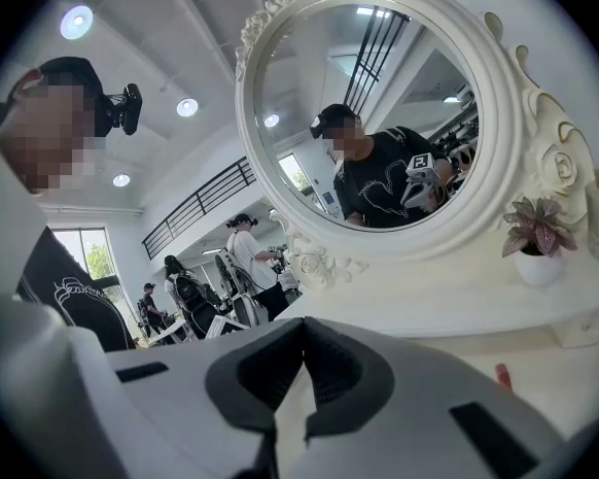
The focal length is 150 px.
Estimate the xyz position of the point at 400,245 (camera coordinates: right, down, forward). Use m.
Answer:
(0.167, 0.010, 0.229)

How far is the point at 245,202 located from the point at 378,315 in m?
4.04

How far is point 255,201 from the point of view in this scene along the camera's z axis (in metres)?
3.79

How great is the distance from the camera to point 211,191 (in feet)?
13.00

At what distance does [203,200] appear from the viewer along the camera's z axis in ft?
13.14

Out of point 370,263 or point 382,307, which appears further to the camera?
point 370,263

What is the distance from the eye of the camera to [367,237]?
0.27 metres

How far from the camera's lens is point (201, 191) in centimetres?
397.5

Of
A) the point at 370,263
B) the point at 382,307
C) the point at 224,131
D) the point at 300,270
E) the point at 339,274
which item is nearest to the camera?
the point at 382,307

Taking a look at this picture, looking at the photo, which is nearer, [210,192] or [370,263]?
[370,263]

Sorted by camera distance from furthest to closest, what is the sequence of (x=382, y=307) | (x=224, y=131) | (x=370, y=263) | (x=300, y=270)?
(x=224, y=131) > (x=300, y=270) > (x=370, y=263) > (x=382, y=307)

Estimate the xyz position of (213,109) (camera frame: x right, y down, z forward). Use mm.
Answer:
(-2612, -3909, 3566)

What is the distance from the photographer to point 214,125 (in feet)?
12.34

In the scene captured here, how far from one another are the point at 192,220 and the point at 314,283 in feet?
16.05

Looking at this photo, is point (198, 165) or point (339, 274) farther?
point (198, 165)

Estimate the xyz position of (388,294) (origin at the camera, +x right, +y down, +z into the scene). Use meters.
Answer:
(0.167, 0.103, 0.259)

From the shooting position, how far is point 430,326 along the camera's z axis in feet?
0.47

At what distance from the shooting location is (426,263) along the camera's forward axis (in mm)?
210

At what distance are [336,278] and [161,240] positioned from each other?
6.10 m

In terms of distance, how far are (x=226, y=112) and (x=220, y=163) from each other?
5.424 feet

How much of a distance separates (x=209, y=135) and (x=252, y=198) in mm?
2590

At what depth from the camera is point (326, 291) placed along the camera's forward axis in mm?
395

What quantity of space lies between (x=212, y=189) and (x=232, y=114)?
233.3cm
